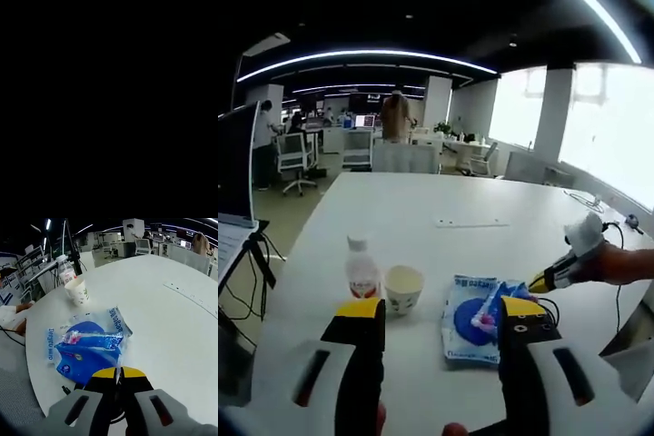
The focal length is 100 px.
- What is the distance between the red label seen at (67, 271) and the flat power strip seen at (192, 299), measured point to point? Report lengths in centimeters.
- 46.1 centimetres
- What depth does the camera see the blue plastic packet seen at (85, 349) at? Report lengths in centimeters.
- 15.4 centimetres
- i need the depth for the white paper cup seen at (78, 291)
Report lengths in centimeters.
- 25.8 centimetres
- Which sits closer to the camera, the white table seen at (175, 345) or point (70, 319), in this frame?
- the white table seen at (175, 345)
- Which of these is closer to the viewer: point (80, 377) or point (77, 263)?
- point (80, 377)
